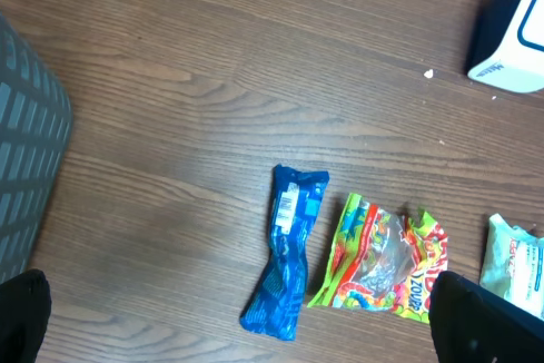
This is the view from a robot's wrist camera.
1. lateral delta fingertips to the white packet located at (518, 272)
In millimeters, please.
Probably 313 millimeters right.
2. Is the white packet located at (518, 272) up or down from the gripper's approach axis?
The gripper should go down.
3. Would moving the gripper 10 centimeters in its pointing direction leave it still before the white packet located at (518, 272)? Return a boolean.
true
